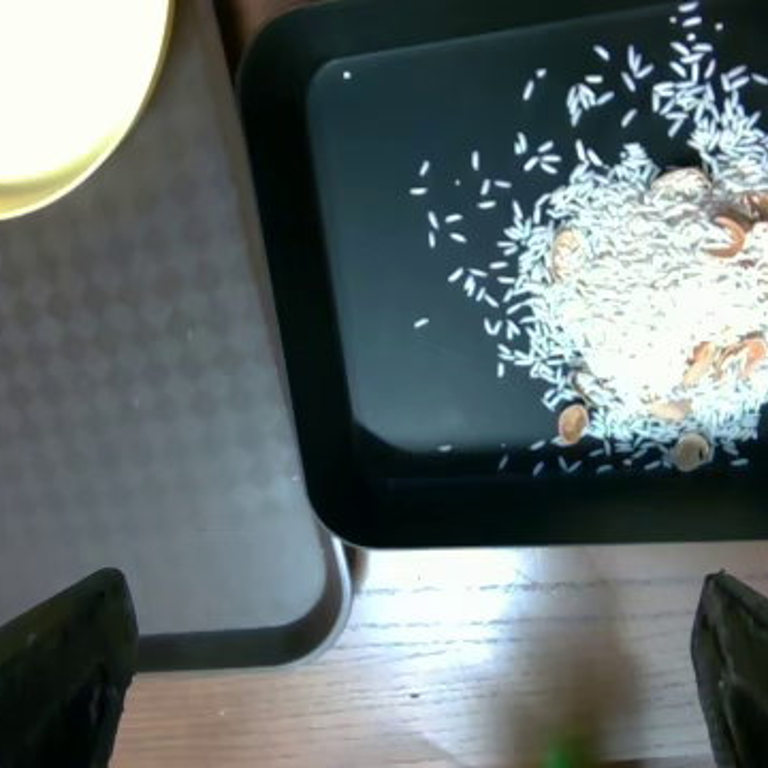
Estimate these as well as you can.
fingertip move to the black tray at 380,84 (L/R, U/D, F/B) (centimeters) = 1.0 to the left, 6.5 up, 19.9 forward
